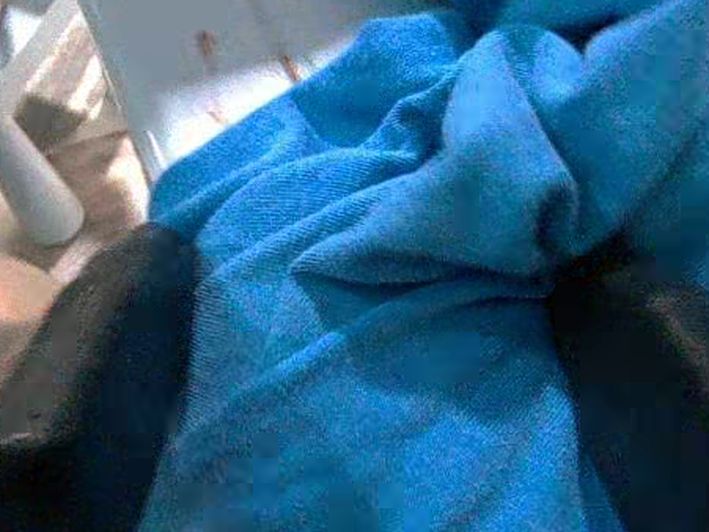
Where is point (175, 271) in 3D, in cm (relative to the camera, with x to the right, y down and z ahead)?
(-2.5, 0.1, 8.8)

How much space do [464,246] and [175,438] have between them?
4.5 cm

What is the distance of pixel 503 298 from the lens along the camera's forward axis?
92 mm

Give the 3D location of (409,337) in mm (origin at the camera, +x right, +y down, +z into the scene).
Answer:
(7, 10, 86)

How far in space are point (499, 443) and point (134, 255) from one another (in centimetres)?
5.5

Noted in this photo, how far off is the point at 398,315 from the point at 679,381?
0.03 m

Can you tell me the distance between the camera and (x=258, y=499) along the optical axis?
8.0cm

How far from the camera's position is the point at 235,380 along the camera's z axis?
8.5 cm

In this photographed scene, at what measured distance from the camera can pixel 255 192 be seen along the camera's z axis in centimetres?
10.0

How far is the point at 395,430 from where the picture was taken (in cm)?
8.1

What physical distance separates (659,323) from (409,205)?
0.106 feet

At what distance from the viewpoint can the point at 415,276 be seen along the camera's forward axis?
0.09 m

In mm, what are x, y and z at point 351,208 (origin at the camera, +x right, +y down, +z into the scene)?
(-1, -8, 93)

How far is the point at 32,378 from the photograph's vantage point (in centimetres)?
6.3

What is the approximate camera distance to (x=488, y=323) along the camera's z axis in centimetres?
9.0

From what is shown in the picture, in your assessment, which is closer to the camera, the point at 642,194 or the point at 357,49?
the point at 642,194

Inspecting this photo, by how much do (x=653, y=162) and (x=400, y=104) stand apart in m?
0.04

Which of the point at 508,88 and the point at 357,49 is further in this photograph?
the point at 357,49

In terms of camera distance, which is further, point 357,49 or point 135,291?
point 357,49

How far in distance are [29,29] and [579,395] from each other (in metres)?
0.72

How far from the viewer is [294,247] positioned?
0.09 m
